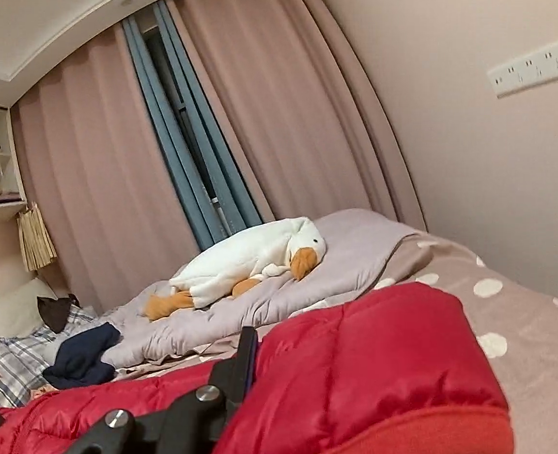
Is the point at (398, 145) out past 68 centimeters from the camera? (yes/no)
yes

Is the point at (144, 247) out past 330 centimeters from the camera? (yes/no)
no

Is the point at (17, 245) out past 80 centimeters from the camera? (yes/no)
yes

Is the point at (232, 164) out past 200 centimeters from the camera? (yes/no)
no

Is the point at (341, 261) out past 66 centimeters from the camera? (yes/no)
yes

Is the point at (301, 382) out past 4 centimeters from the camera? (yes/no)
yes

